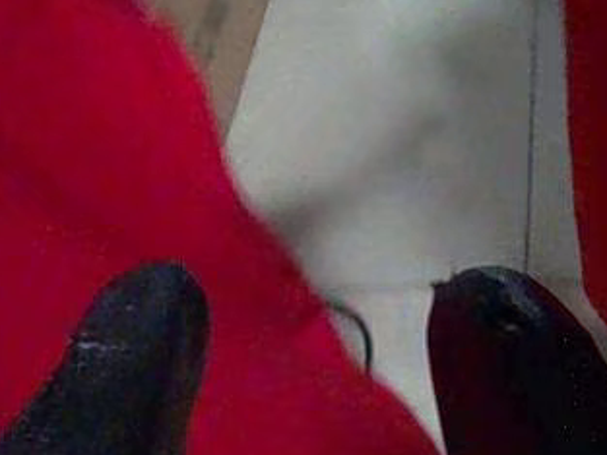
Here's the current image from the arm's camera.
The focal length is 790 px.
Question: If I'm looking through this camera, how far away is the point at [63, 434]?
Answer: Somewhere near 6.5 centimeters.

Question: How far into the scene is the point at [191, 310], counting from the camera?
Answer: The camera is 8.9 centimeters from the point at [191, 310].

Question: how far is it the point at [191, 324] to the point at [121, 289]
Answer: About 0.9 centimeters, straight-line.

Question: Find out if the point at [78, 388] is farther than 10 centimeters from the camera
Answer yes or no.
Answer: no

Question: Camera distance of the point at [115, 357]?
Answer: Maybe 7.4 centimeters.

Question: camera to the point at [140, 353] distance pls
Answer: Looks like 7.4 centimeters.

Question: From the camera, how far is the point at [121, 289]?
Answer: Approximately 8.8 centimeters.

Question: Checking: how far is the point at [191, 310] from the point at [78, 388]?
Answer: Straight line: 2.1 centimeters.

